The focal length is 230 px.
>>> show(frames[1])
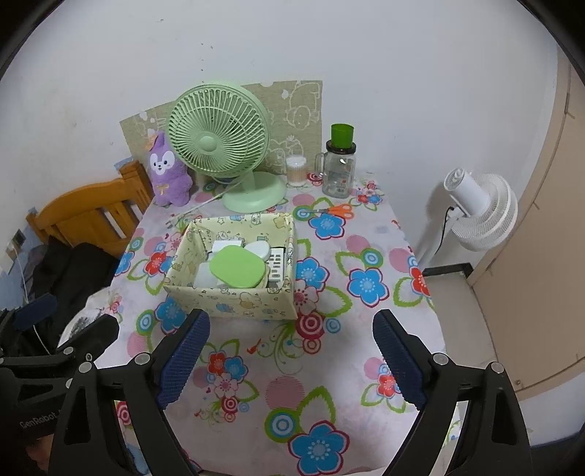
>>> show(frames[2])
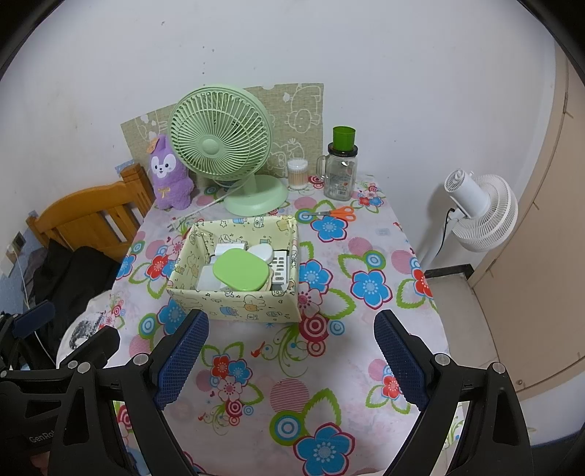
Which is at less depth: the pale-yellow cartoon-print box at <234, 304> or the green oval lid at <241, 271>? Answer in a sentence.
From the camera's viewpoint, the closer of the pale-yellow cartoon-print box at <234, 304> and the green oval lid at <241, 271> is the pale-yellow cartoon-print box.

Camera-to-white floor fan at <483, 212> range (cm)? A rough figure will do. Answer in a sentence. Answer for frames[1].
From where the picture was taken, the white floor fan at <483, 212> is about 52 cm away.

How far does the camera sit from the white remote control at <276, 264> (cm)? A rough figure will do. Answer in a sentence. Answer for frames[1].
The white remote control at <276, 264> is at a depth of 40 cm.

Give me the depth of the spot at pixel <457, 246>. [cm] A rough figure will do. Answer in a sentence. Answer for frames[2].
The estimated depth of the spot at pixel <457, 246> from the camera is 102 cm.

